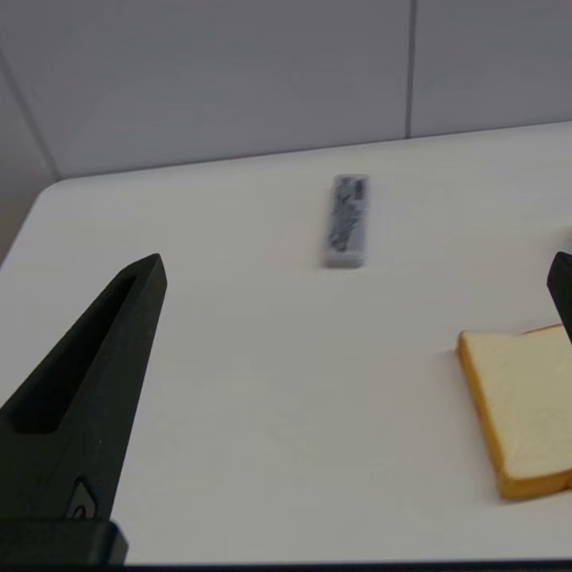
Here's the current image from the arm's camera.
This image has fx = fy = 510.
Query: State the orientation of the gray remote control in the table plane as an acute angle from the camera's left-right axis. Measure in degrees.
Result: 81 degrees.
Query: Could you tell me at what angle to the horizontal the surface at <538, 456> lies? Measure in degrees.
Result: 1 degree.
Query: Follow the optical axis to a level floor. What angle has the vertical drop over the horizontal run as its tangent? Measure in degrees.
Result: 43 degrees.
